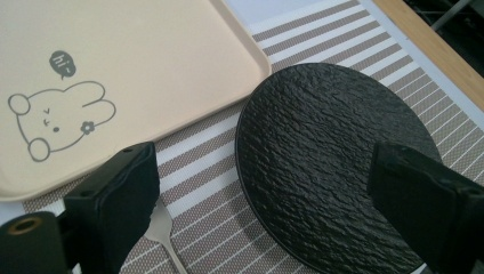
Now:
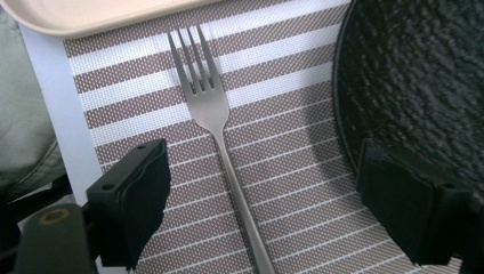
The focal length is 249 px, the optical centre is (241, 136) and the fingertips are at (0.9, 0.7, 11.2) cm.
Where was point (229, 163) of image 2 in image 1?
[180, 264]
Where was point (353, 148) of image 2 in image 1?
[268, 222]
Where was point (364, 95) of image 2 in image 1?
[266, 181]
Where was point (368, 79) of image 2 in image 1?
[264, 170]
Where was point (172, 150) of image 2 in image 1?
[129, 268]
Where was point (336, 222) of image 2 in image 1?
out of view
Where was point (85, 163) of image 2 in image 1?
out of view
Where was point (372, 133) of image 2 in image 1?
[280, 206]
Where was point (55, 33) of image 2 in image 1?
[16, 199]
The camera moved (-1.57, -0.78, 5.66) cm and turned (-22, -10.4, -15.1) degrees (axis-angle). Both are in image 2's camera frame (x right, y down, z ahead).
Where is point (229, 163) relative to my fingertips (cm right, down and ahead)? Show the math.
In image 1: (180, 264)
Lens distortion: small
With the camera's turn undone = (180, 264) rotated by (22, 10.4, 15.1) degrees = (215, 146)
Disparity in y = 146 - 163 = -17 px
Pixels from centre = 146 - 136 = 10 px
Depth = (focal length × move down - pixels from centre × move ahead) / disparity = (249 × (-0.78) - 10 × 5.66) / (-17) = (-194.22 - 56.6) / (-17) = -250.82 / (-17) = 14.8 cm
Right of the camera = (x - centre x) × depth / focal length = (229 - 241) × 14.8 / 249 = -0.7 cm
Down from the camera = (y - centre y) × depth / focal length = (163 - 136) × 14.8 / 249 = 1.6 cm
Offset = (right, down, depth) - fingertips = (-0.7, 1.6, 14.8) - (0.9, 0.7, 11.2) = (-1.6, 0.9, 3.6) cm
If I closed now, would that point be between the fingertips? no
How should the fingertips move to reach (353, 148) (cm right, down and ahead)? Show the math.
In image 1: (268, 222)
Lens distortion: small
With the camera's turn undone = (268, 222) rotated by (22, 10.4, 15.1) degrees = (302, 135)
Disparity in x = 302 - 353 = -51 px
Pixels from centre = 302 - 241 = 61 px
Depth = (focal length × move right - pixels from centre × move ahead) / disparity = (249 × (-1.57) - 61 × 5.66) / (-51) = (-390.93 - 345.26) / (-51) = -736.19 / (-51) = 14.4 cm
Right of the camera = (x - centre x) × depth / focal length = (353 - 241) × 14.4 / 249 = 6.5 cm
Down from the camera = (y - centre y) × depth / focal length = (148 - 136) × 14.4 / 249 = 0.7 cm
Offset = (right, down, depth) - fingertips = (6.5, 0.7, 14.4) - (0.9, 0.7, 11.2) = (5.6, 0.0, 3.2) cm
If I closed now, would that point be between the fingertips? no
